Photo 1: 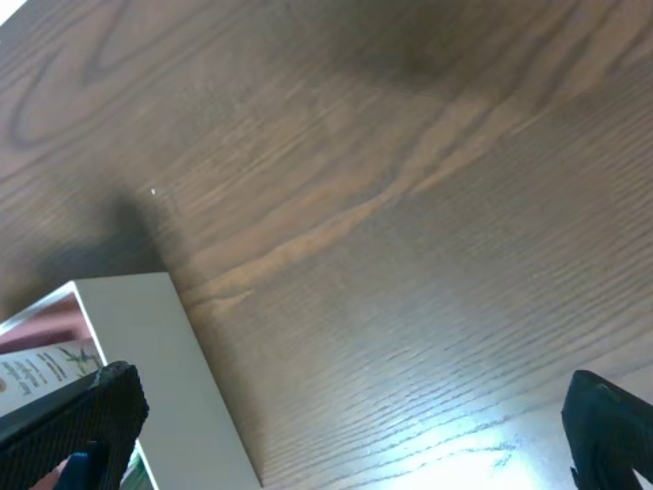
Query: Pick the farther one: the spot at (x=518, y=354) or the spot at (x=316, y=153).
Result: the spot at (x=316, y=153)
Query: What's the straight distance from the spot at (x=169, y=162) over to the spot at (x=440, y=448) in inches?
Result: 11.9 in
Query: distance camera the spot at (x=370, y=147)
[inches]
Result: 12.4 in
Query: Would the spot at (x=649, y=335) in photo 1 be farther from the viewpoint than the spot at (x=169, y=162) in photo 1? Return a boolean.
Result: false
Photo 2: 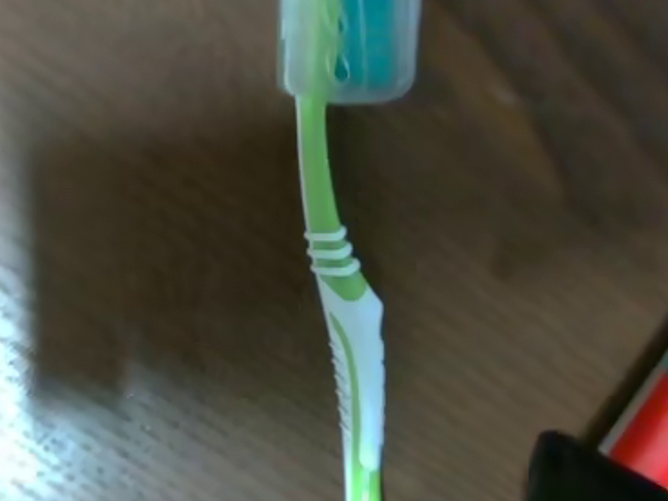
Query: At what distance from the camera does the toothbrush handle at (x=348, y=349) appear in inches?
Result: 4.7 in
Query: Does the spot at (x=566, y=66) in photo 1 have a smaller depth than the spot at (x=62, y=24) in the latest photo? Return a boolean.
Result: false
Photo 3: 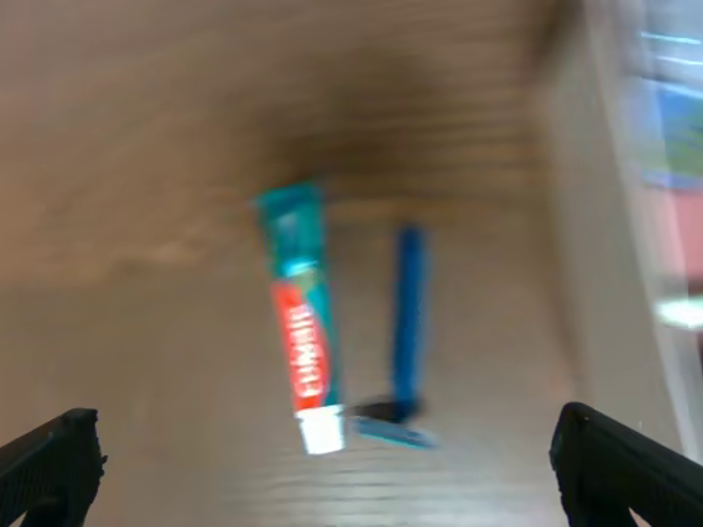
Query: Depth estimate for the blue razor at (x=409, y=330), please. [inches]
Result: 10.3 in
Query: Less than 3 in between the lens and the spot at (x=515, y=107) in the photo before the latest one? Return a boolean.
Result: false
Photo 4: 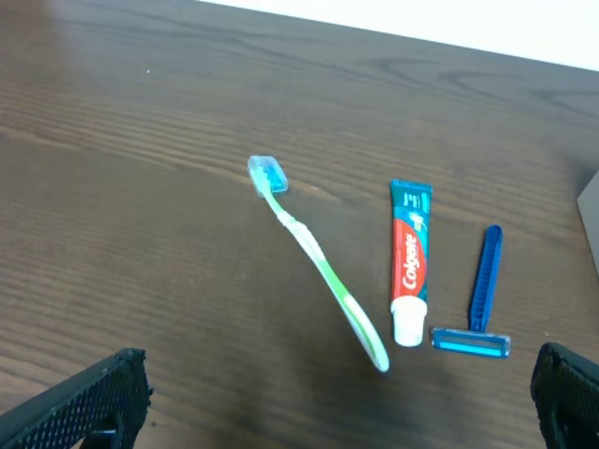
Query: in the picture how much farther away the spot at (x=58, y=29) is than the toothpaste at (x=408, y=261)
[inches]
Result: 9.6 in
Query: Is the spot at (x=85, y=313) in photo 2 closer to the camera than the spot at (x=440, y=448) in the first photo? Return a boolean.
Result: true
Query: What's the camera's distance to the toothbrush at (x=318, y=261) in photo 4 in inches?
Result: 10.8 in
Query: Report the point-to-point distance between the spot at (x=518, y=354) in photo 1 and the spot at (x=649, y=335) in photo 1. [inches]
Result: 3.0 in
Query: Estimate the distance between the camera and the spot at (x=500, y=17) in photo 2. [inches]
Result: 4.9 in
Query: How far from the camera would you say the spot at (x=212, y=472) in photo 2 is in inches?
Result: 5.1 in
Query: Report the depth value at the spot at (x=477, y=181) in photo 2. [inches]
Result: 5.1 in
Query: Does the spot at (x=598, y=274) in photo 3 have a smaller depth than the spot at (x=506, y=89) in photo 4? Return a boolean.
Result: true
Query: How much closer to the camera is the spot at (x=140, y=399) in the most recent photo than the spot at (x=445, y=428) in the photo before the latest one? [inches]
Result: 6.2 in
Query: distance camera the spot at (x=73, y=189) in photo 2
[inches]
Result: 4.4 in
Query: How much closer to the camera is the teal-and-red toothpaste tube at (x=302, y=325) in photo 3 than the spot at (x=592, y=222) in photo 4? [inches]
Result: 2.2 in
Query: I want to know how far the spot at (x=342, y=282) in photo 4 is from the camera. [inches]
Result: 10.6 in
